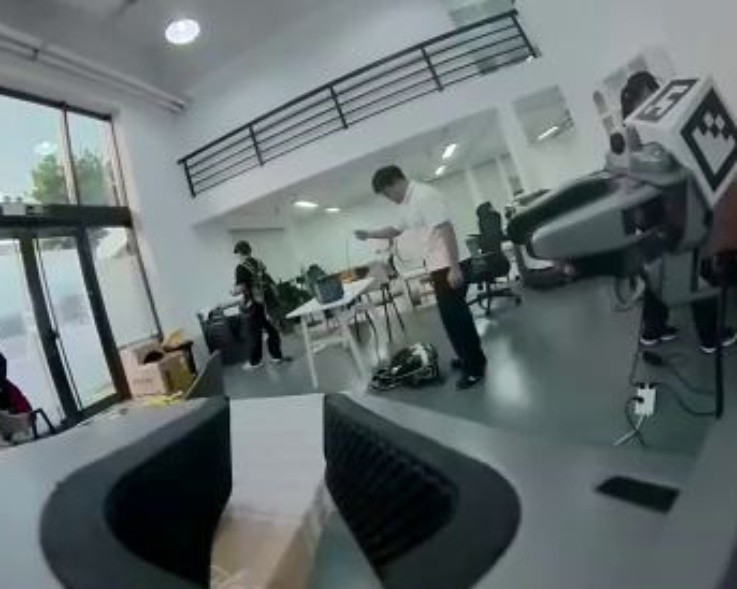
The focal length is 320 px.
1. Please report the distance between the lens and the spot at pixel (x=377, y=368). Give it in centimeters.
322.5 centimeters
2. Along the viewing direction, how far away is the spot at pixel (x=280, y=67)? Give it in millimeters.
4512 millimeters
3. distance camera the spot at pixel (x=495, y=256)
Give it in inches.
150.3 inches
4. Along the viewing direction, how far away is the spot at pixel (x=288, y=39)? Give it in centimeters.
439.3 centimeters
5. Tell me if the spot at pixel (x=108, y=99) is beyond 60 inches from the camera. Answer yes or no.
yes
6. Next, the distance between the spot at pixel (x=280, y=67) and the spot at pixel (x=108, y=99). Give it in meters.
2.976 meters
